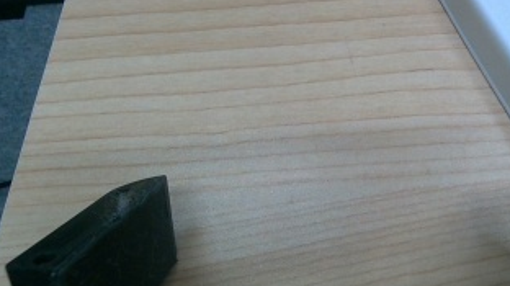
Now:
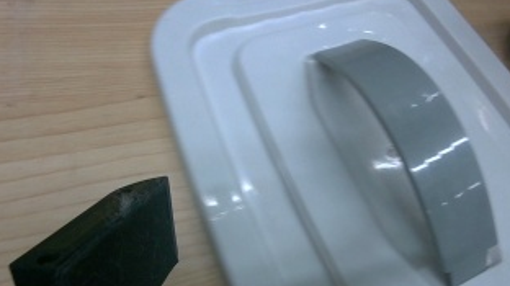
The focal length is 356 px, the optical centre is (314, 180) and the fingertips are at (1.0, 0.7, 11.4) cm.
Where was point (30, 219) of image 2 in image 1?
[314, 106]
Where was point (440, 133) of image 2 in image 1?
out of view
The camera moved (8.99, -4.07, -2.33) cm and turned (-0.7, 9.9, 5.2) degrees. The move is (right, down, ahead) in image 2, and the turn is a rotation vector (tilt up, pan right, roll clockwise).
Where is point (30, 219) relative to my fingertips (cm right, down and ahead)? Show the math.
In image 1: (314, 106)
Lens distortion: small
Corrected for the turn = (314, 106) rotated by (0.7, -9.9, -5.2) degrees = (245, 103)
Shift in x = 245 - 30 = 215 px
Pixels from centre = 245 - 314 = -69 px
Depth = (focal length × move right - pixels from centre × move ahead) / shift = (356 × 8.99 - (-69) × (-2.33)) / 215 = (3200.44 - 160.77) / 215 = 3039.67 / 215 = 14.1 cm
Right of the camera ≈ -11.4 cm
Down from the camera ≈ 1.6 cm
Offset = (right, down, depth) - fingertips = (-11.4, 1.6, 14.1) - (1.0, 0.7, 11.4) = (-12.4, 0.9, 2.7) cm
Between the fingers? no
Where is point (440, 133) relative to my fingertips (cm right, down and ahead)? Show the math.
In image 1: out of view, so can't triangulate
Depth ≈ 12.3 cm
Right of the camera = (x - centre x) × depth / focal length = (440 - 314) × 12.3 / 356 = 4.4 cm
Down from the camera = (y - centre y) × depth / focal length = (133 - 180) × 12.3 / 356 = -1.6 cm
Offset = (right, down, depth) - fingertips = (4.4, -1.6, 12.3) - (1.0, 0.7, 11.4) = (3.4, -2.3, 0.9) cm
Between the fingers? no
